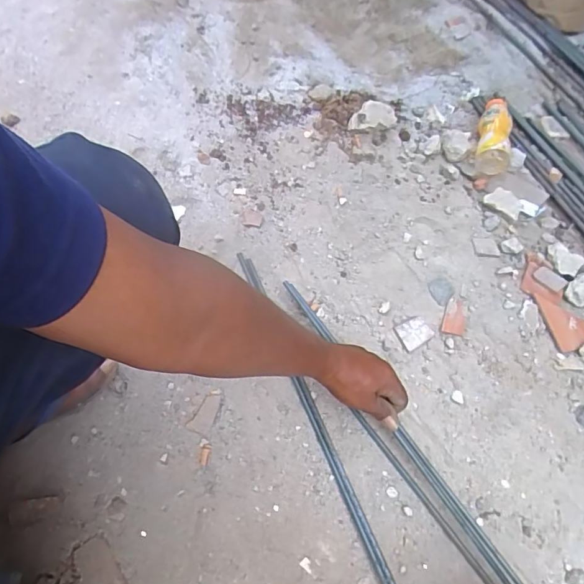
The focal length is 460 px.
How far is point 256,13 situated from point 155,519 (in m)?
0.98

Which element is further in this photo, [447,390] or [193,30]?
[193,30]

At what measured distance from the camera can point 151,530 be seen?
1.899 feet

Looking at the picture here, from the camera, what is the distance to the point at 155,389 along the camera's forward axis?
64.8 cm

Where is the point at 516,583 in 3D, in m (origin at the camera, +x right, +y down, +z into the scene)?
(0.253, 0.327, 0.524)

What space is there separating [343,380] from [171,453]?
0.26m

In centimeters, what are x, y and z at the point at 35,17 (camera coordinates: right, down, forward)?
(-54.1, -57.8, 94.1)

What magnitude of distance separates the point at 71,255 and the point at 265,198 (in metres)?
0.57

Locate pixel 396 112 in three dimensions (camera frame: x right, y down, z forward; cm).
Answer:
(20.2, -34.8, 88.4)

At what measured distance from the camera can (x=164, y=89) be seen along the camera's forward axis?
34.28 inches

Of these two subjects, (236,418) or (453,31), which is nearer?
(236,418)

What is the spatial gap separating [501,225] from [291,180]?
0.38m

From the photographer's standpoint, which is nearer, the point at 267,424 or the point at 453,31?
the point at 267,424

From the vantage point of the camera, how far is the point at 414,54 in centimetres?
101.2

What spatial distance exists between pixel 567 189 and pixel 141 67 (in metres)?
0.85

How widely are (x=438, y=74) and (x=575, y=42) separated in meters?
0.33

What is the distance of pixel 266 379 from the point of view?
65.9 cm

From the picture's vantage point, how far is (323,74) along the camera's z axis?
902 mm

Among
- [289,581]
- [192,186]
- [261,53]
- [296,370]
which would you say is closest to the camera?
[296,370]

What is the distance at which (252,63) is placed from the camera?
2.983ft

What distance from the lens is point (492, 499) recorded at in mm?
609

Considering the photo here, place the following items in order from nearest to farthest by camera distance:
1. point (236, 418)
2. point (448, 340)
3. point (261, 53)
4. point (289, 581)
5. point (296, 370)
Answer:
point (296, 370), point (289, 581), point (236, 418), point (448, 340), point (261, 53)

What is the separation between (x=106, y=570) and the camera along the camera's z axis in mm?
558
